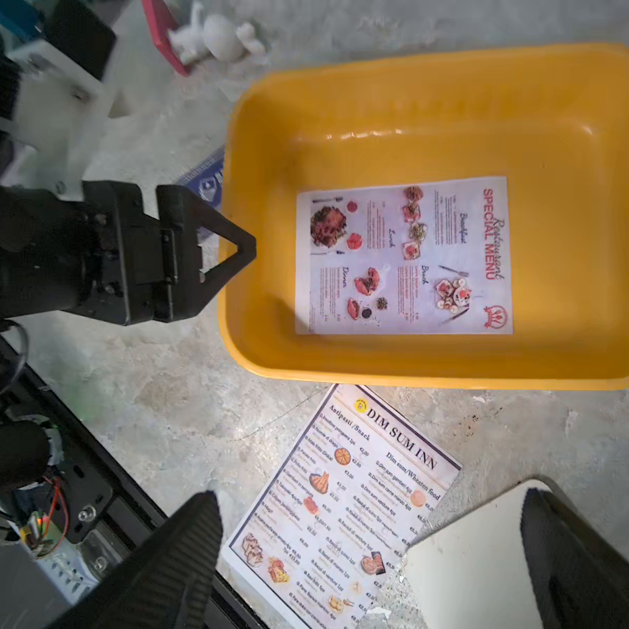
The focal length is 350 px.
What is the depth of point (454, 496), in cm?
32.4
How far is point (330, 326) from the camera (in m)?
0.350
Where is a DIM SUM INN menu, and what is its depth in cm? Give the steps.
Pixel: (318, 544)
Edge pixels: (277, 471), (402, 556)
Size in the image = sqrt((402 - 277)**2 + (556 - 471)**2) = 151 px
Real size ~ 13.7 cm
Depth = focal length * real size / size in the image = 350 * 13.7 / 151 = 31.8 cm
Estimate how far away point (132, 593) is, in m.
0.063
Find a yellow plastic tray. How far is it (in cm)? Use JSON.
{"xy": [555, 116], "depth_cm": 33.0}
